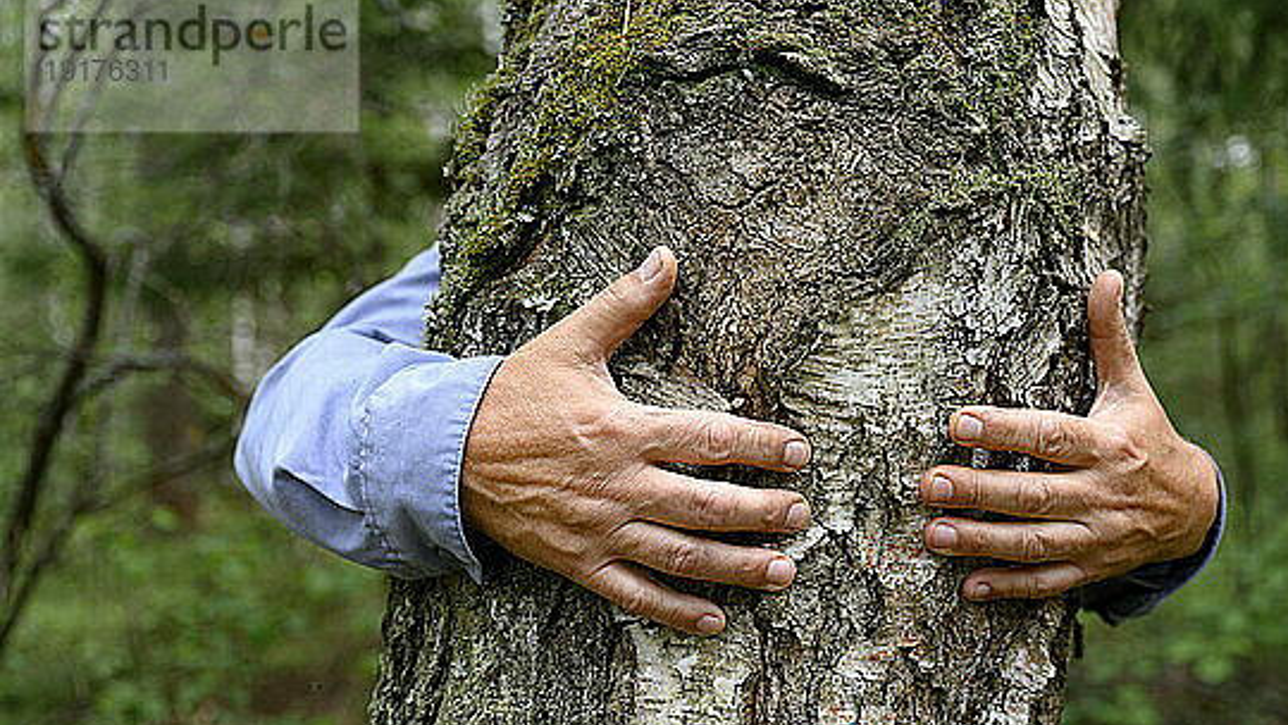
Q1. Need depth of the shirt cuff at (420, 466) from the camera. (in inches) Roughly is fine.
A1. The camera is 33 inches from the shirt cuff at (420, 466).

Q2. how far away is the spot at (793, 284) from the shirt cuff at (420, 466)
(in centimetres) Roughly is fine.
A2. Roughly 23 centimetres.

